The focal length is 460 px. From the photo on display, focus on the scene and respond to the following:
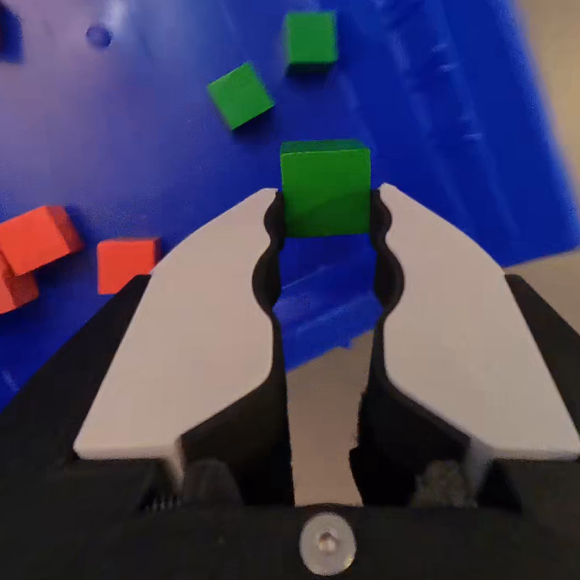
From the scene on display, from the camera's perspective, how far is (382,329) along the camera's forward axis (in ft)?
0.264

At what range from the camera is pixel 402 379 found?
0.072 m

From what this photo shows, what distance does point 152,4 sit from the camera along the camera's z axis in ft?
0.619

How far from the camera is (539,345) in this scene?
0.247 feet

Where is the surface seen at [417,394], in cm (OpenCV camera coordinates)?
(2.0, 1.5, 7.0)

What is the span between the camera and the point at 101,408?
0.238ft

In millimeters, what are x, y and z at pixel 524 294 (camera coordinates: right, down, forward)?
(46, 0, 85)

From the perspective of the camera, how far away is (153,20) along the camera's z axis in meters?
0.190

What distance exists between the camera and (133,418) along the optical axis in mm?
71

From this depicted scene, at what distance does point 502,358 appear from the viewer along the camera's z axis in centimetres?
7.4

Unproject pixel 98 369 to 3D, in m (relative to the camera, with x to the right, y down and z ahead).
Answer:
(-0.030, 0.012, 0.078)

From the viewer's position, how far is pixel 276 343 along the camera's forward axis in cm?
8.0
